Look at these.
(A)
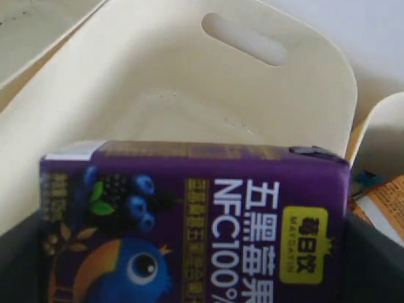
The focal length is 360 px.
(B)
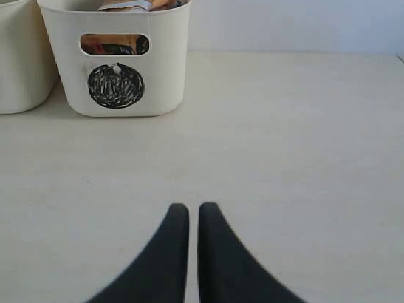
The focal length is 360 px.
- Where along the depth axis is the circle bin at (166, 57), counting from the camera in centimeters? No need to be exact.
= 43
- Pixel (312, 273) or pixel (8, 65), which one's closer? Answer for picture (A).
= pixel (312, 273)
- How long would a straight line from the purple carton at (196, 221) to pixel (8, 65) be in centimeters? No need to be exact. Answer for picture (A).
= 36
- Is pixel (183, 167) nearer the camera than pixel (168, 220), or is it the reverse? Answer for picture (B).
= pixel (168, 220)
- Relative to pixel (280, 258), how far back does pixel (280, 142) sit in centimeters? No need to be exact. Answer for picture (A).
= 24
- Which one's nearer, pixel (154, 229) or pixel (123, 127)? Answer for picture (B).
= pixel (154, 229)
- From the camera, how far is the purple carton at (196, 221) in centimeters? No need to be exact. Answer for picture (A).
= 8
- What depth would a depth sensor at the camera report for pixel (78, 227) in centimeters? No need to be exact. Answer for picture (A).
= 8
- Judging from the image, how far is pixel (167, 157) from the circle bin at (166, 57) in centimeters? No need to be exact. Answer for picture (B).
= 12
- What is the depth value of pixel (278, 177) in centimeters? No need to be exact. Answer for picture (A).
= 8
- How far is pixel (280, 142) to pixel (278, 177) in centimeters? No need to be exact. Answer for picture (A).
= 24
